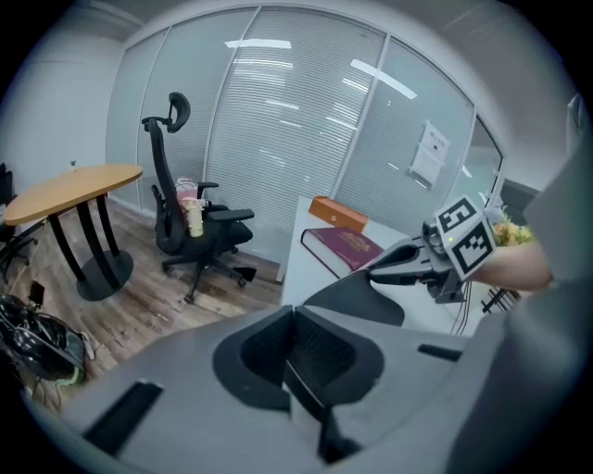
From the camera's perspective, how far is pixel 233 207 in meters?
1.175

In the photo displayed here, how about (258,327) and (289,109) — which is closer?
(258,327)

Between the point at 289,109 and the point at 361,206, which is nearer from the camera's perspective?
the point at 289,109

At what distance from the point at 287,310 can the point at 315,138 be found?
1.115 metres

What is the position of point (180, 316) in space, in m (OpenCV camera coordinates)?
(-0.716, 0.495, 0.655)

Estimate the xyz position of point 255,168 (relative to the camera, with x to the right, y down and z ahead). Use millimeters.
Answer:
(-313, -544, 1010)

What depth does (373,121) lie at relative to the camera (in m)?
0.782

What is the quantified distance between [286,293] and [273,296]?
0.916m

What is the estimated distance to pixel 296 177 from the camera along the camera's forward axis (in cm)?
103.1

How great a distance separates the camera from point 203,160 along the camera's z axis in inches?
38.66

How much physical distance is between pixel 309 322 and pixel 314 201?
1.821 ft

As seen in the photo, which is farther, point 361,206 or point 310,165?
point 361,206

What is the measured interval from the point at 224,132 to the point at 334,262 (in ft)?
4.040

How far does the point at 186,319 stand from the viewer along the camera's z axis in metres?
0.657

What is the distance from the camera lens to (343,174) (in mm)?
975

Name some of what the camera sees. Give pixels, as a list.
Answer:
- thin sheet [357, 299]

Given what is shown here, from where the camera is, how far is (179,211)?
53.3cm

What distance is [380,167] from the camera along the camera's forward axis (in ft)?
3.068
